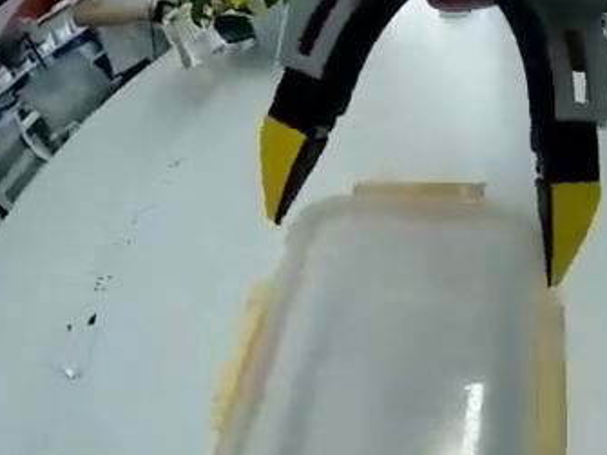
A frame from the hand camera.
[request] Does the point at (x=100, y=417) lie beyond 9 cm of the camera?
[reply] Yes.
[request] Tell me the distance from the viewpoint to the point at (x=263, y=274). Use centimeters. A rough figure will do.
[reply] 27
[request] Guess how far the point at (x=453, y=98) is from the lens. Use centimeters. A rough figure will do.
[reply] 37
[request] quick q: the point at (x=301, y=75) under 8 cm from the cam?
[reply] No.
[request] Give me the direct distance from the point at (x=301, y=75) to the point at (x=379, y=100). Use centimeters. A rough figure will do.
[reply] 28
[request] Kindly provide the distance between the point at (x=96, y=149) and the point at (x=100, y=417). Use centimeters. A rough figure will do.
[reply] 57
